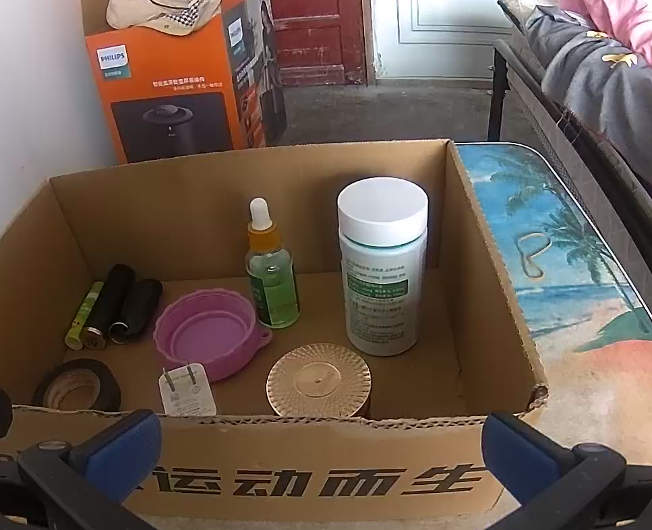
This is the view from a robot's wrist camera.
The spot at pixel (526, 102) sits 1129 millimeters from the camera.
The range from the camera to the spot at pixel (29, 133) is 1101 millimeters.
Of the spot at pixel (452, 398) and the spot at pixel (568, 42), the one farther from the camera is the spot at pixel (568, 42).
